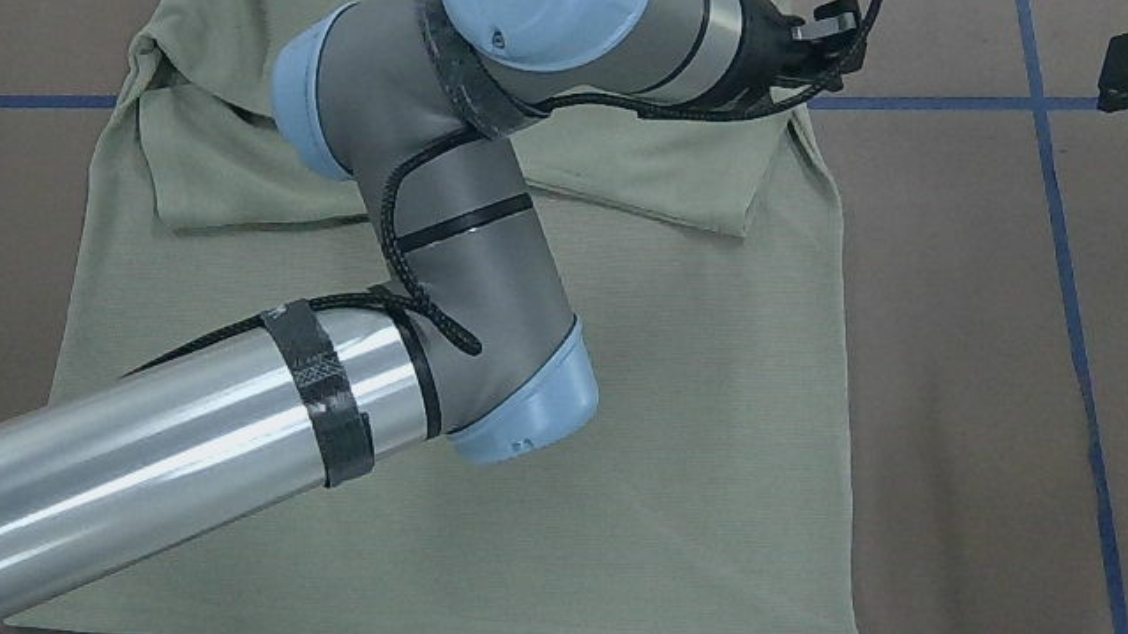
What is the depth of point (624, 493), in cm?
79.5
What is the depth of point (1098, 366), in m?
0.829
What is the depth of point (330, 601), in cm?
76.9
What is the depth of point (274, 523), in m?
0.789
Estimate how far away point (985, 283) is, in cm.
85.5
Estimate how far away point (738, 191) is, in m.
0.874
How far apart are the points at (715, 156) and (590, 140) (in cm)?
9.0
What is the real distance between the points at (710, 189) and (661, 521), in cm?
23.6
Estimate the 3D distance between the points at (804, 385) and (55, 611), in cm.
49.8
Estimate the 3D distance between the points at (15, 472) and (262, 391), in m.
0.099
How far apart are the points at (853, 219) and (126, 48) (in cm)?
54.0
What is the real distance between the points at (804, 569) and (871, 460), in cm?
8.6
